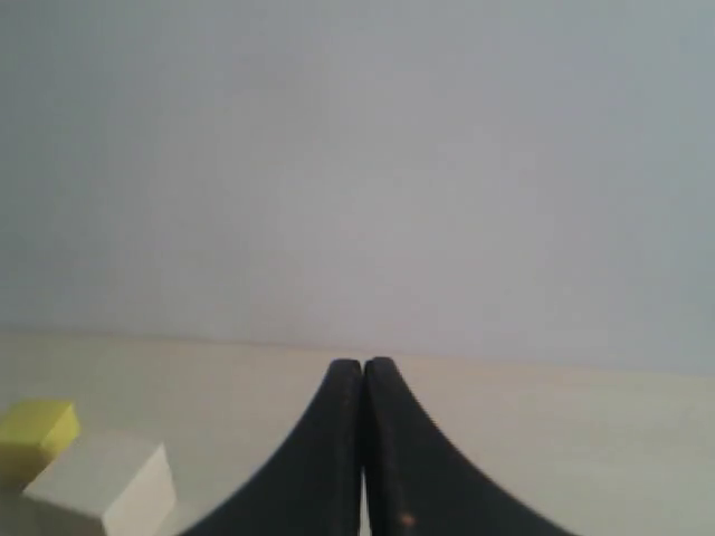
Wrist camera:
If I wanted my jaws lined up with the large cube near (104, 482), how far would I slide sideways? Use a full sentence. Answer: In the left-right direction, the large cube near (104, 482) is displaced from the claw by 20.0 cm left.
Work out how far the large cube near (104, 482) is from the camera's viewpoint. Use a full sentence. Answer: The distance between the lens and the large cube near (104, 482) is 44.5 cm.
